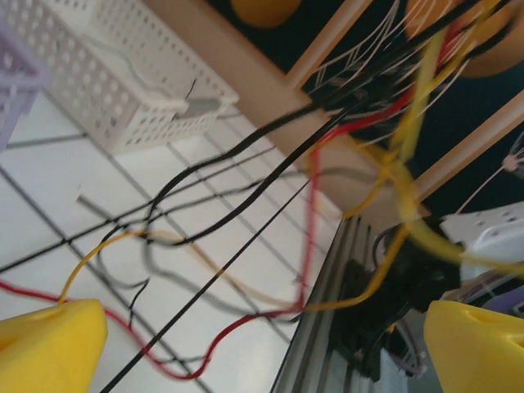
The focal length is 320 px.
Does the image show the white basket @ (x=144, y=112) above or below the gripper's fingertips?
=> Above.
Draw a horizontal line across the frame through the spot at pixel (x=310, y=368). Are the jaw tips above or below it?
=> Above.
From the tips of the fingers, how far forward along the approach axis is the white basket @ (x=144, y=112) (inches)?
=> 9.6in.
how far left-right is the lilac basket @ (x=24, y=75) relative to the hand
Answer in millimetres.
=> 172mm left.
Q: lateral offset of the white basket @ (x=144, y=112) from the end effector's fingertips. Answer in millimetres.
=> 113mm left.
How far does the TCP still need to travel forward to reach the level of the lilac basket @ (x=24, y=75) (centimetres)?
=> 17.6cm.
